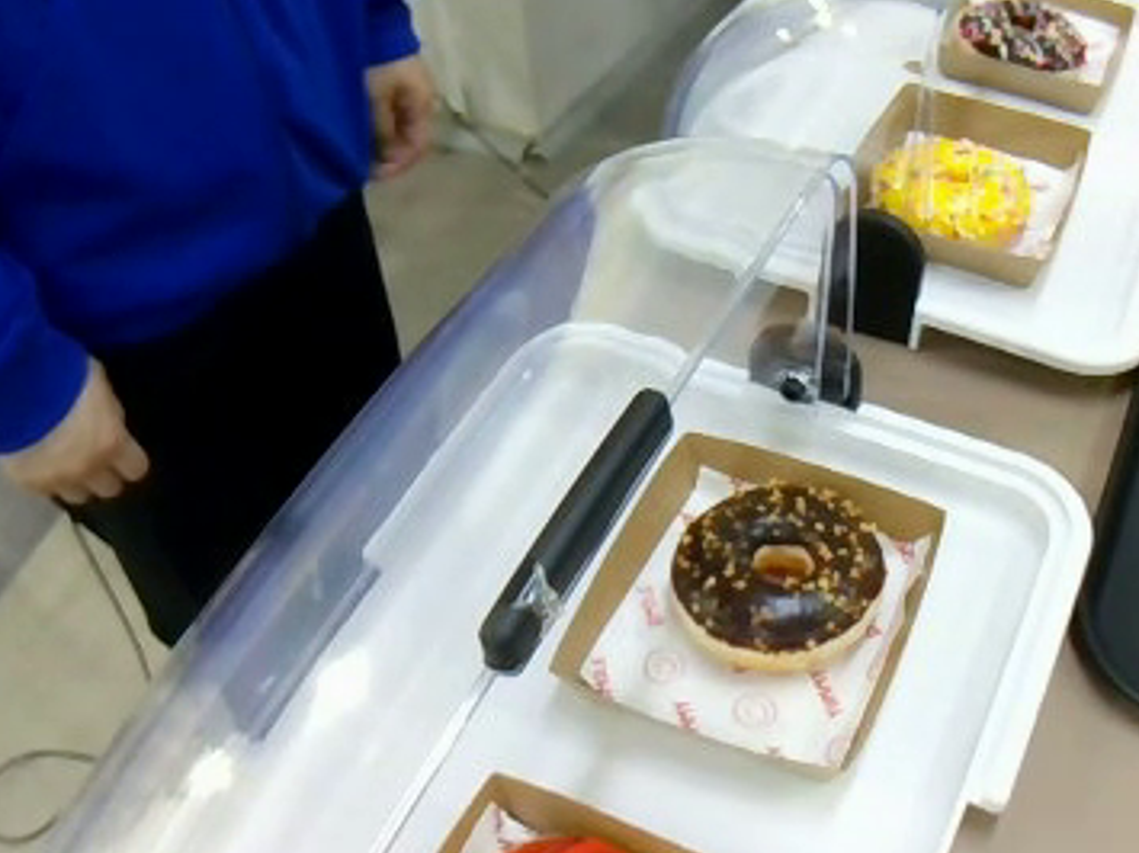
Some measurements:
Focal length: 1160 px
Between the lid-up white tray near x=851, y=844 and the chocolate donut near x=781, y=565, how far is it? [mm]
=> 126
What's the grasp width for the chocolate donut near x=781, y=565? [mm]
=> 92
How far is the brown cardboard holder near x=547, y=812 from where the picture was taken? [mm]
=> 438
